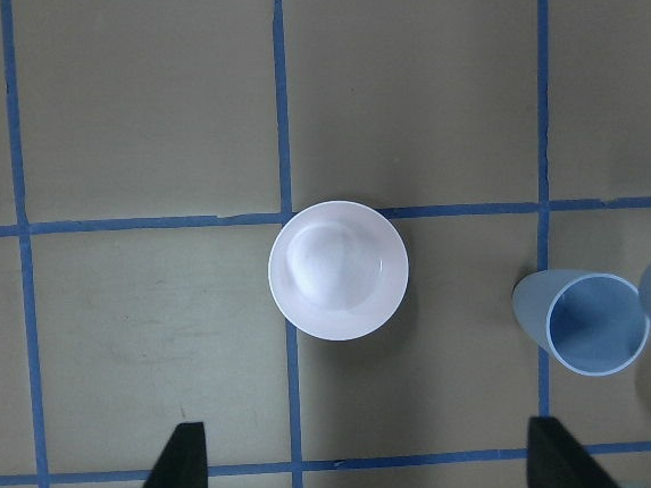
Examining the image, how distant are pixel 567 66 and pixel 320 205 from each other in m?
0.26

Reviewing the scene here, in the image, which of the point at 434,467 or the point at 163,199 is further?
the point at 434,467

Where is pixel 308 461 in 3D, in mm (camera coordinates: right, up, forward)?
(-17, -212, 521)

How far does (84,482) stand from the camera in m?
0.52

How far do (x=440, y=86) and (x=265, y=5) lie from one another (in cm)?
17.4

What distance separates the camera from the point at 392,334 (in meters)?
0.51

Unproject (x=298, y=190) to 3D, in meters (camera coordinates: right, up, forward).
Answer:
(-0.025, 0.050, 0.493)

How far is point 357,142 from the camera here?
489mm

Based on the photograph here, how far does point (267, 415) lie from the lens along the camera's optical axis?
1.690 feet

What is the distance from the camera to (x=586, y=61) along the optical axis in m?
0.49

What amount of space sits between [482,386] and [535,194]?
0.630 ft

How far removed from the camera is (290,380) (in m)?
0.51

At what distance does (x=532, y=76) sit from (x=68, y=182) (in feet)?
1.43

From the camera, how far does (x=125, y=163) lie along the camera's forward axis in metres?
0.48

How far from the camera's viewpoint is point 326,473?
1.715 feet

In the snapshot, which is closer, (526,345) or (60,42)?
(60,42)

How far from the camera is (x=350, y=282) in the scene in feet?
1.63

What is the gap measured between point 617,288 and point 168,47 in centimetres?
43.5

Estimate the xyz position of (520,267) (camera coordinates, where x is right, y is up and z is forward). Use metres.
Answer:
(0.187, -0.022, 0.507)

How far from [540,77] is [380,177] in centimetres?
17.3
